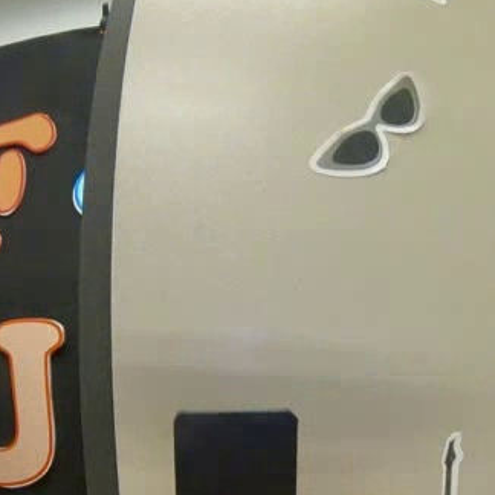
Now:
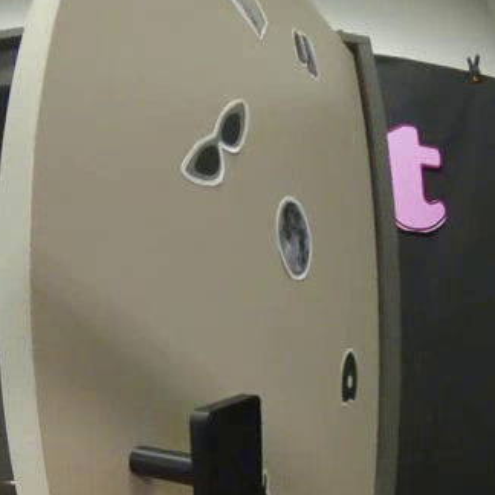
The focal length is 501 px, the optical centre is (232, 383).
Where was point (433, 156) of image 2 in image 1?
out of view
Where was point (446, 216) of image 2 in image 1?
out of view
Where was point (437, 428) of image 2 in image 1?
out of view
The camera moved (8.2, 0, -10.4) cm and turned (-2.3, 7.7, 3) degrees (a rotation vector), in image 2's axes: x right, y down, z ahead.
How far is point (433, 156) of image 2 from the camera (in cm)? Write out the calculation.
Match in image 1: out of view, so can't triangulate
Estimated depth ≈ 82.4 cm
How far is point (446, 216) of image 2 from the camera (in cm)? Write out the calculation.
Match in image 1: out of view, so can't triangulate
Estimated depth ≈ 84.5 cm
